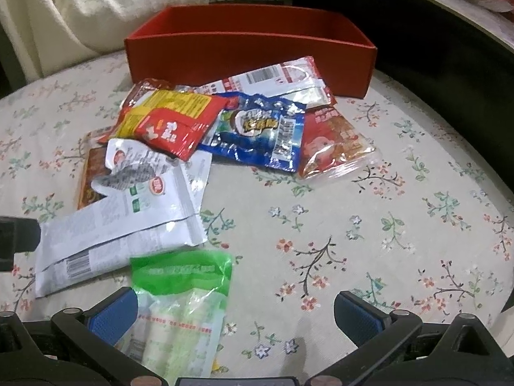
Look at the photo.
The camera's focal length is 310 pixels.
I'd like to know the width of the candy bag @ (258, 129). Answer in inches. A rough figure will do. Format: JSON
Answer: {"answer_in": 3}
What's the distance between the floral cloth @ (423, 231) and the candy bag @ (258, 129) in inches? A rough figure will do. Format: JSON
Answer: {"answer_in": 7}
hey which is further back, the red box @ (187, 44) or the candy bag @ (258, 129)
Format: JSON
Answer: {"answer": "red box"}
